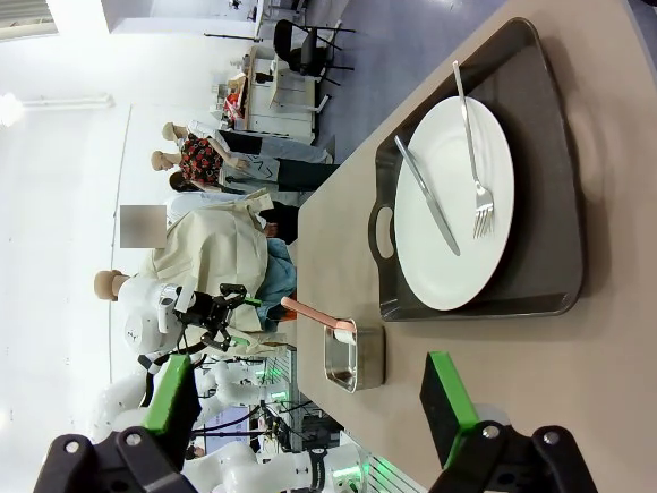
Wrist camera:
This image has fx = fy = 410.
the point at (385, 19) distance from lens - 2.7m
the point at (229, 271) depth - 1.7m
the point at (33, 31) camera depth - 3.3m
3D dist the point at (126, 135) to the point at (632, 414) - 5.3m
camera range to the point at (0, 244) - 3.8m
